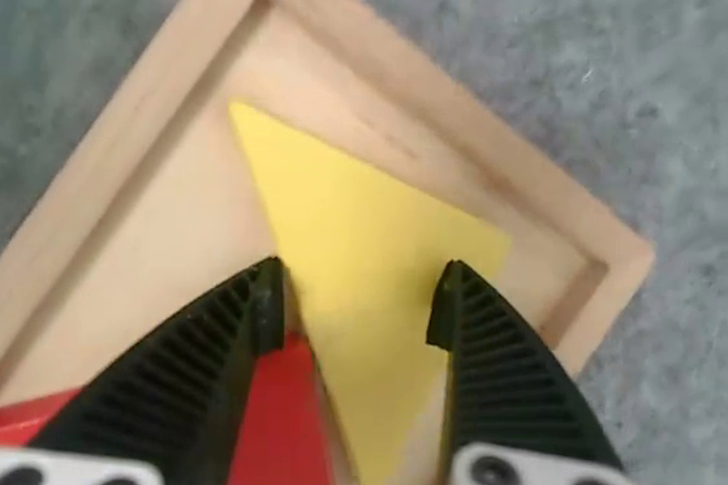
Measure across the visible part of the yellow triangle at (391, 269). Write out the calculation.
True span ≈ 5.2 cm
Edge pixels: (298, 302), (501, 231)
Apparent span = √((501 − 298)² + (302 − 231)²) = 215 px
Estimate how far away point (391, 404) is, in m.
0.141
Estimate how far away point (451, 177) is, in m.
0.141
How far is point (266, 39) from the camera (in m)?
0.125
